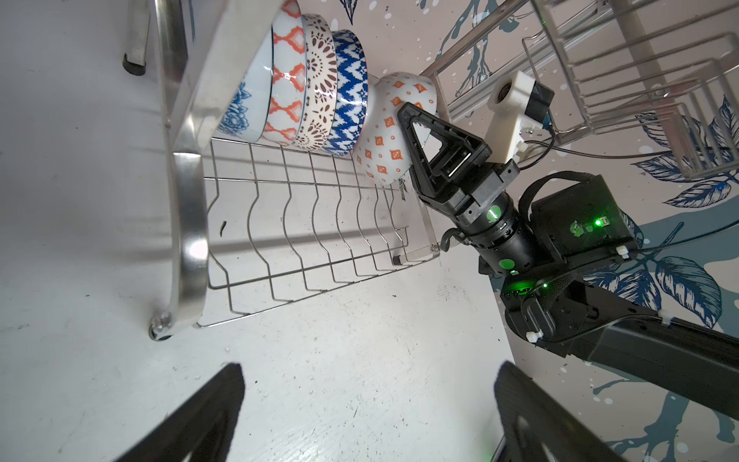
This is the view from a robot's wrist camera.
the tilted bowl near (383, 131) sideways correction (meters) = right by 0.018
the rack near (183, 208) sideways correction (meters) = left by 0.075
the blue zigzag bowl near (349, 91) sideways correction (meters) = left by 0.013
